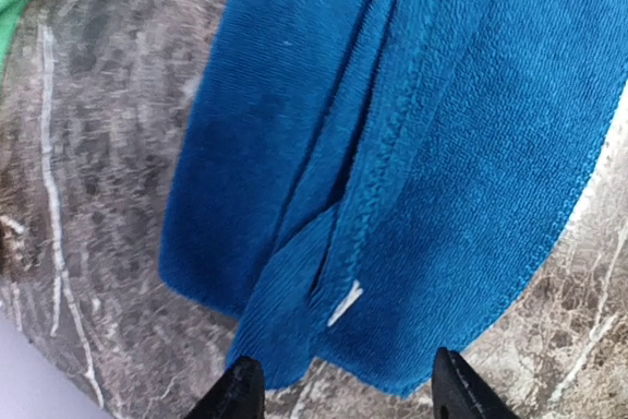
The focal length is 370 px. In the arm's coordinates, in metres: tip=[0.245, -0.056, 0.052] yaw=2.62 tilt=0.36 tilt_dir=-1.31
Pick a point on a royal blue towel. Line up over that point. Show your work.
Royal blue towel: at (418, 71)
Spot straight below the gripper: (375, 303)
Gap right in the picture ≈ 0.014 m
Gap up in the picture ≈ 0.080 m
Picture right, in the arm's axes = (cos(yaw), sin(yaw)) = (cos(2.62), sin(2.62)) = (-0.867, 0.498)
Picture up, in the arm's axes = (-sin(yaw), cos(yaw)) = (-0.498, -0.867)
Move = gap right × picture right + gap up × picture up = 0.014 × (-0.867, 0.498) + 0.080 × (-0.498, -0.867) = (-0.052, -0.062) m
Goal = tip + move = (0.245, -0.056) + (-0.052, -0.062) = (0.193, -0.118) m
Distance to move = √((-0.052)² + (-0.062)²) = 0.081 m
Lined up before the move (within 0.02 m)? 0.081 ≥ 0.02, so no
